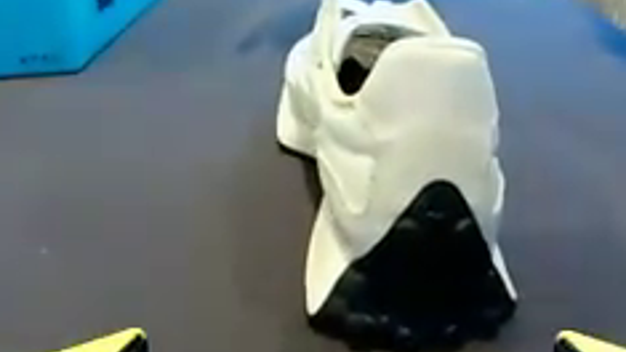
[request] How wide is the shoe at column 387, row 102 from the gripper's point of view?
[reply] 6.9 centimetres.
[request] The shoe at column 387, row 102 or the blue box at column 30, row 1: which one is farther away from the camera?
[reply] The blue box.
